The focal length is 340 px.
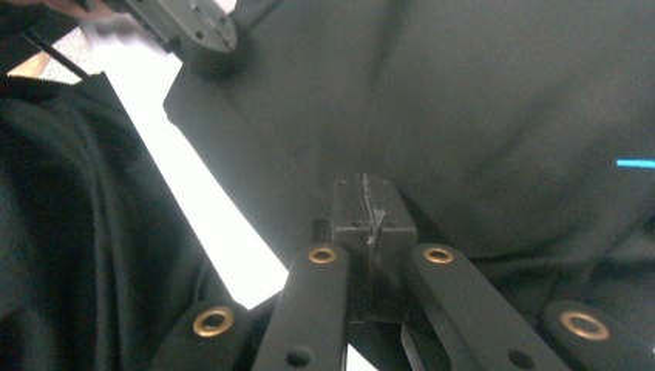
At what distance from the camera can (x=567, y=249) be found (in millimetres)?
104

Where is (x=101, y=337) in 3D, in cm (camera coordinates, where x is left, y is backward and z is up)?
(10.5, -15.5, -7.1)

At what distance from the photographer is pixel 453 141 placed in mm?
128

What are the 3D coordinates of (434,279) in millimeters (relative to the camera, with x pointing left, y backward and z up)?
(-20, -62, -17)

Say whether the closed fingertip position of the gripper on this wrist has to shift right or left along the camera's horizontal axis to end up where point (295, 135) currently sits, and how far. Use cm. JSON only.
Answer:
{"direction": "left", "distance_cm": 2.3}

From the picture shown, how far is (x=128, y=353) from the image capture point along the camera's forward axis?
0.156 meters

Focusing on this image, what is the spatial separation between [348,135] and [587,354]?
0.112 meters

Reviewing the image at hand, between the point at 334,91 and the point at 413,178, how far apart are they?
56mm

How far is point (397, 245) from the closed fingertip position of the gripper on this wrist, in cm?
3.8

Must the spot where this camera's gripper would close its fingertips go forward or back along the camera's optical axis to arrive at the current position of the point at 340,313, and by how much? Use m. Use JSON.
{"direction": "back", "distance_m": 0.057}

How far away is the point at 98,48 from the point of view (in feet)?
0.724

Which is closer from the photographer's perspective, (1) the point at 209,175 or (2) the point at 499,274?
(2) the point at 499,274

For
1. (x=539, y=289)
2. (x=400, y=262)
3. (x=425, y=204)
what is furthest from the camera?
(x=425, y=204)

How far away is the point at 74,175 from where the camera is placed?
0.633 ft

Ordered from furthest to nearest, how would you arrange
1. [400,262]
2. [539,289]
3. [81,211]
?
1. [81,211]
2. [539,289]
3. [400,262]

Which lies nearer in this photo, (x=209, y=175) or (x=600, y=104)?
(x=600, y=104)

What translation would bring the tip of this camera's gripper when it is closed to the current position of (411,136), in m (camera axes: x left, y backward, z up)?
(-0.025, -0.023, 0.026)

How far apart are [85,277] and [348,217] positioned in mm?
160

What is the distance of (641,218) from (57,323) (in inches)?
9.16

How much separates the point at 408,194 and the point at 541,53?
7.2 cm

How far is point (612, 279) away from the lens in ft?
0.321

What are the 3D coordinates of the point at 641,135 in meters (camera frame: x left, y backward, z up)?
(-0.099, -0.105, 0.016)

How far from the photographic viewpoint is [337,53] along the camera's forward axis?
158 mm

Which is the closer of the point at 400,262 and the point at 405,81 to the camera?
the point at 400,262

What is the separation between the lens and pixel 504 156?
0.119 m

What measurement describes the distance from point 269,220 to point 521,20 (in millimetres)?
128

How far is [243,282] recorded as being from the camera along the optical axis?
0.407 ft
